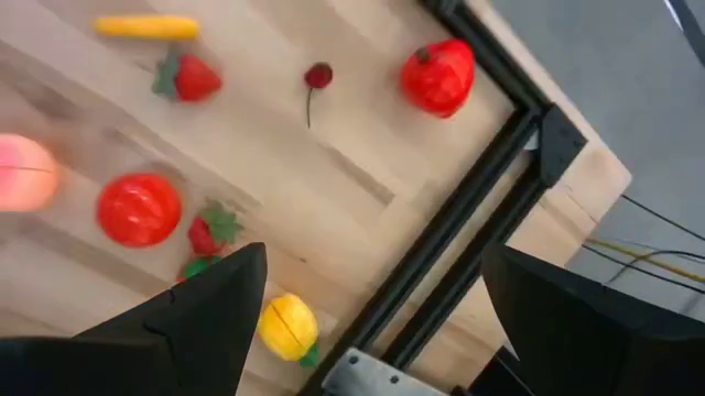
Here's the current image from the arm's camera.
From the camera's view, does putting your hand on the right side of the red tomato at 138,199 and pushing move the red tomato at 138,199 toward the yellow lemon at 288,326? no
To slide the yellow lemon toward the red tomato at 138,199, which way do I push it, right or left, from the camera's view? left
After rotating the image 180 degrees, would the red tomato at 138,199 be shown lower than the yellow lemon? yes
